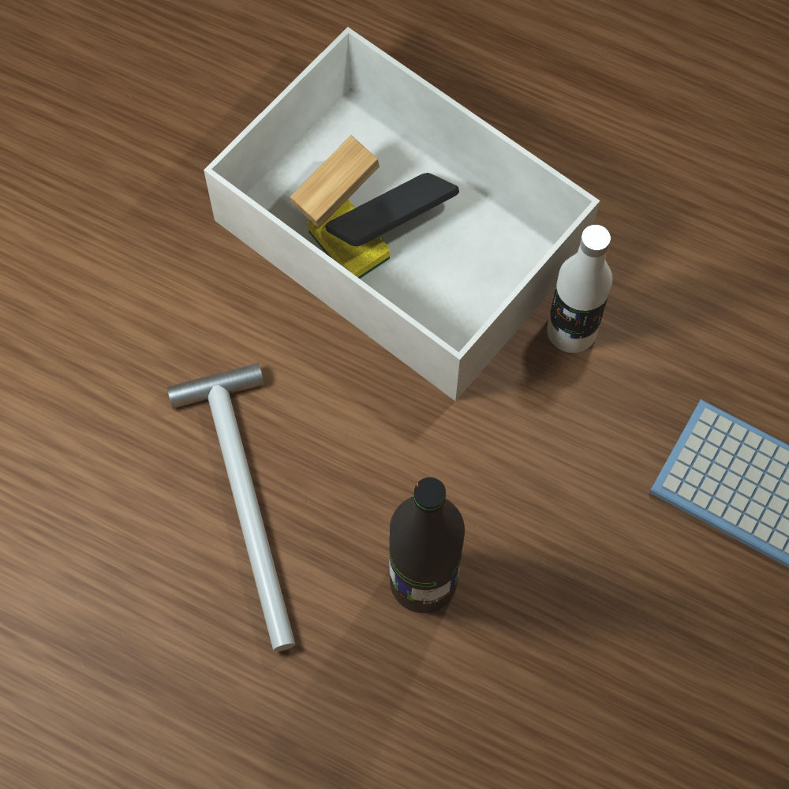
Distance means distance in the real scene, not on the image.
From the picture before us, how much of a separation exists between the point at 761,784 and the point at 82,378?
89.2 centimetres

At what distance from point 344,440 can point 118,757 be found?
0.433 meters

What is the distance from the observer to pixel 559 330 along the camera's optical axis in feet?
5.805

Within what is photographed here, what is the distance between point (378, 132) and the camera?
75.74 inches

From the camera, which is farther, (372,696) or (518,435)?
(518,435)

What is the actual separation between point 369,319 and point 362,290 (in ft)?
0.212

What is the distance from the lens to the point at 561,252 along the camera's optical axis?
175.4cm

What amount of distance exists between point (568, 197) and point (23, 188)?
0.676 metres

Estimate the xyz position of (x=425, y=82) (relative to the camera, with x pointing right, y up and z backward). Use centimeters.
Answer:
(3.7, 37.2, -181.4)

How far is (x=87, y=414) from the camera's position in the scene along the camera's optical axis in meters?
1.777

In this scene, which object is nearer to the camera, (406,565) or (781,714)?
(406,565)

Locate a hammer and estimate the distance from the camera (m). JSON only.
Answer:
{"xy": [241, 486], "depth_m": 1.717}

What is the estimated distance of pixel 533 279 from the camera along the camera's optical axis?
1.726m

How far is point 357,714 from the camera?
164.3cm

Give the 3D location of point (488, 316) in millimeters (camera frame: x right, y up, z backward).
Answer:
(113, 93, -1824)

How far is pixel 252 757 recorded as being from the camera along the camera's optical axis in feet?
5.332

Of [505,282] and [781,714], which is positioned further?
[505,282]

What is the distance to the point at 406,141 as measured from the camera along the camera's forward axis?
1.919 metres
